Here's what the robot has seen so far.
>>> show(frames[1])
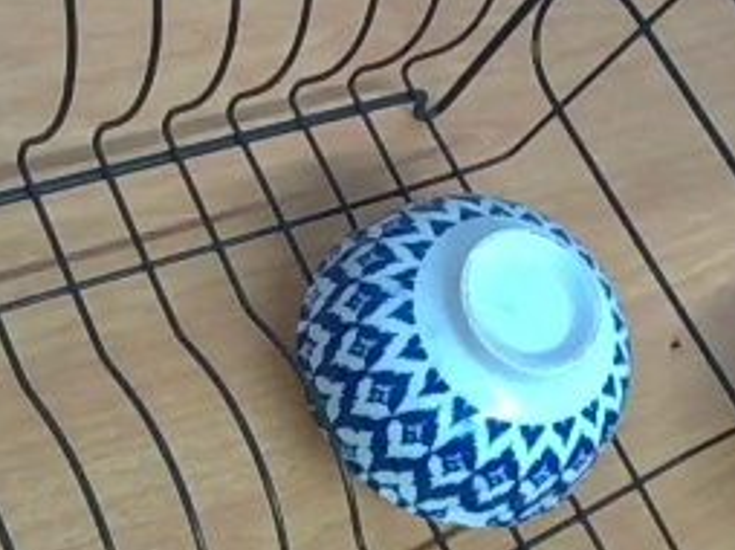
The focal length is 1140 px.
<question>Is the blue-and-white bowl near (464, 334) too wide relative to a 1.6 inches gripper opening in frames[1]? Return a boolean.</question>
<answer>True</answer>
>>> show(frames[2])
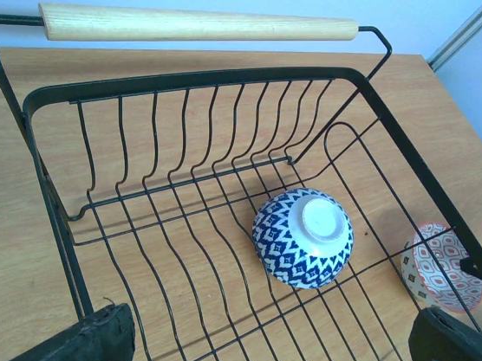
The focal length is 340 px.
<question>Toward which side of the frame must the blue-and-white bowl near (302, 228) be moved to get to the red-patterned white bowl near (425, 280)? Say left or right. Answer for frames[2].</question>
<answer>Right</answer>
